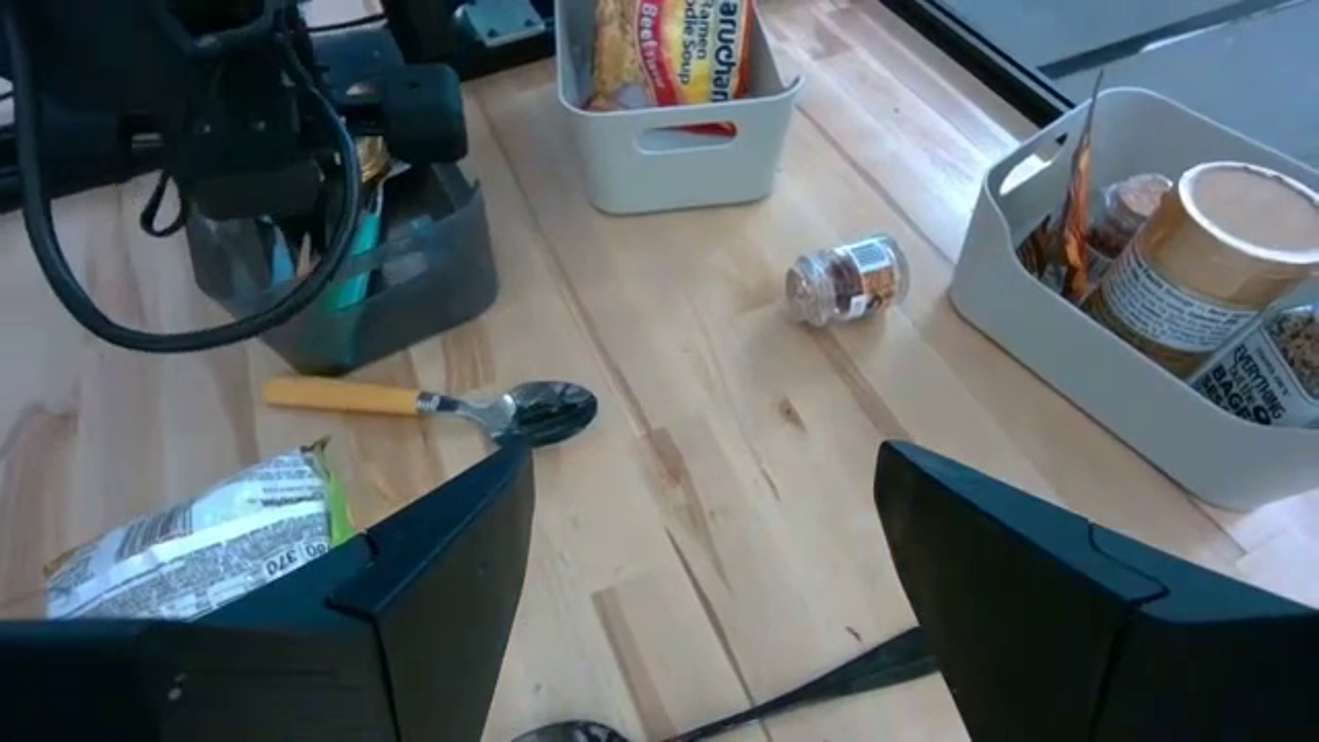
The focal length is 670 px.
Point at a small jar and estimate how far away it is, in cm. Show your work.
Position in the image: (846, 279)
Edges: (789, 298), (906, 266)
Apparent size = sqrt((906 - 789)^2 + (298 - 266)^2) = 121 px
Real size ≈ 6.3 cm
Distance = focal length * real size / apparent size = 670 * 6.3 / 121 = 34.9 cm
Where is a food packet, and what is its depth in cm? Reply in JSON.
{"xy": [196, 541], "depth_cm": 26.6}
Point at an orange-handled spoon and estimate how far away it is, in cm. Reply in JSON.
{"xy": [446, 405], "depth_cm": 35.0}
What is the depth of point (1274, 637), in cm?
5.1
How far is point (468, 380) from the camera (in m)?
0.37
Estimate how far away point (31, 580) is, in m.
0.31
